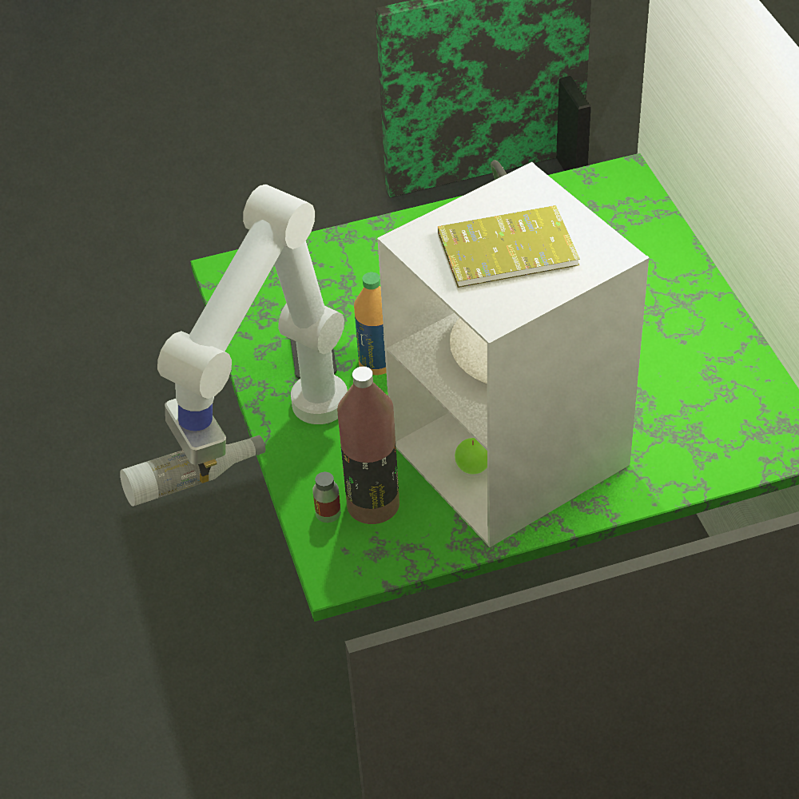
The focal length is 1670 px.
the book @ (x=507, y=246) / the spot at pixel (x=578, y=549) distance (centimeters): 121
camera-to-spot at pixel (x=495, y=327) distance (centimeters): 239
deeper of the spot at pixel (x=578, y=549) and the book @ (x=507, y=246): spot at pixel (x=578, y=549)
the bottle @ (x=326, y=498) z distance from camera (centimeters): 271
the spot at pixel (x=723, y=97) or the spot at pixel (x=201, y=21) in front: spot at pixel (x=723, y=97)
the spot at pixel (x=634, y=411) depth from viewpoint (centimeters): 272
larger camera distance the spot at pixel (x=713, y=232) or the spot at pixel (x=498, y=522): spot at pixel (x=713, y=232)
